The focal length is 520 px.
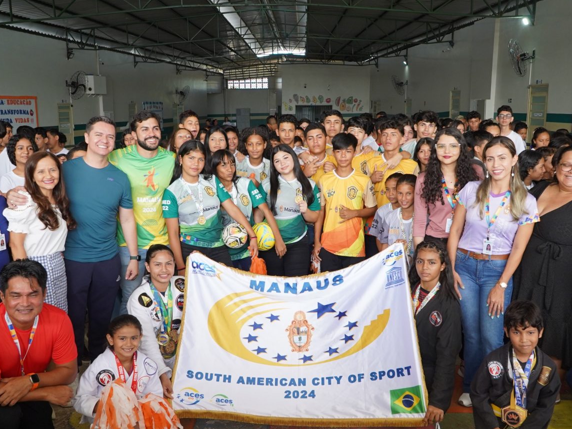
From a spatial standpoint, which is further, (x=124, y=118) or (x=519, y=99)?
(x=124, y=118)

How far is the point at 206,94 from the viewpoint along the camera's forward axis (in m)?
32.3

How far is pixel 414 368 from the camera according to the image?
8.69ft

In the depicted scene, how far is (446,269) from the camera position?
9.28 ft

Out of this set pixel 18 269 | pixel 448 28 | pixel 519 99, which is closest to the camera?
pixel 18 269

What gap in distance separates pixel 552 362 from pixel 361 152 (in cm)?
292

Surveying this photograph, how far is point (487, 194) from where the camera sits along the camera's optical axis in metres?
2.92

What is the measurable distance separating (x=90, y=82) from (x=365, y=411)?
587 inches

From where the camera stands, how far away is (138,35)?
17.5 m

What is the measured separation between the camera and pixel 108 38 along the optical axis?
55.6 feet

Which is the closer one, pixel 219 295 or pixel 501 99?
pixel 219 295

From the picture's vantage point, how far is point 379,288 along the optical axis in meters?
2.75

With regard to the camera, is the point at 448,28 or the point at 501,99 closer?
the point at 501,99

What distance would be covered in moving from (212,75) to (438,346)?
32223mm

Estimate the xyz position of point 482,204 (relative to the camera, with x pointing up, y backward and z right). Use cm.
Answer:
(6, -291, 111)

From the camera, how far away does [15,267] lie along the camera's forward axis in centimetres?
248

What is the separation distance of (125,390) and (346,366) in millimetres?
1125

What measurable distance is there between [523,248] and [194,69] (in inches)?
1051

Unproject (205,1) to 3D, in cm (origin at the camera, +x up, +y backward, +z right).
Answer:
(522, -1281, -198)

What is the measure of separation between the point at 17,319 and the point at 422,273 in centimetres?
209

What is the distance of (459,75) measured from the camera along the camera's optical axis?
14585 millimetres

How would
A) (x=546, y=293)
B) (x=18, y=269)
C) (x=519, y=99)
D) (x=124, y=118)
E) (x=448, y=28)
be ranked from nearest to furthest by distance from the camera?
(x=18, y=269) < (x=546, y=293) < (x=519, y=99) < (x=448, y=28) < (x=124, y=118)

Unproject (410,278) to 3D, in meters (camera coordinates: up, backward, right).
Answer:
(-0.37, -3.02, 0.73)
